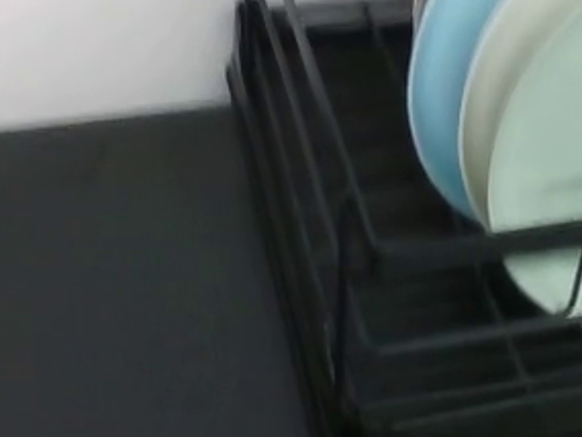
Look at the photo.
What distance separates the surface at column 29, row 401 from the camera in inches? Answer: 21.8
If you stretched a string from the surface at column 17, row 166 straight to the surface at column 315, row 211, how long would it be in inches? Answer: 6.9
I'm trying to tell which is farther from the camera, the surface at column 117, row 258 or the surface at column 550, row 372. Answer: surface at column 117, row 258
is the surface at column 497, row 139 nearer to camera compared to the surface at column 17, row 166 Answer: yes
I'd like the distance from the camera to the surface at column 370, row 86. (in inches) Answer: 27.8
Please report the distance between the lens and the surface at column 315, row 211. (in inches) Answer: 24.5
